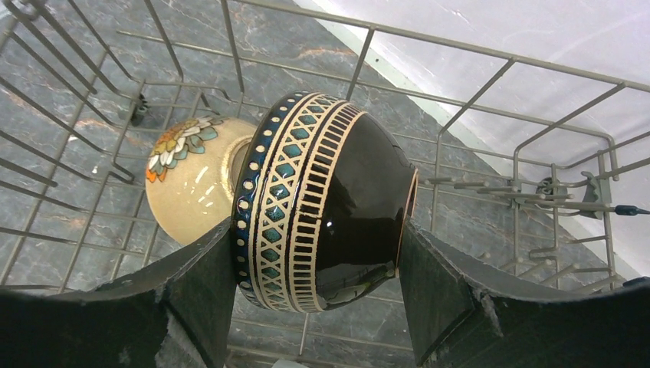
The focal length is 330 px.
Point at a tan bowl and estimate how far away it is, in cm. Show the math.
Pixel: (192, 177)
Endpoints: (173, 239), (209, 116)
Apparent size = sqrt((209 - 173)^2 + (239 - 116)^2) = 128 px
Physical size: about 9.6 cm
Depth = focal length * physical size / apparent size = 330 * 9.6 / 128 = 24.8 cm
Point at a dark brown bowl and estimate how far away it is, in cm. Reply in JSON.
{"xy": [329, 203], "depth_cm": 11.8}
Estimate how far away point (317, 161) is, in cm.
11.9
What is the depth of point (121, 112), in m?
0.372
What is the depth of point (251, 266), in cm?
12.3
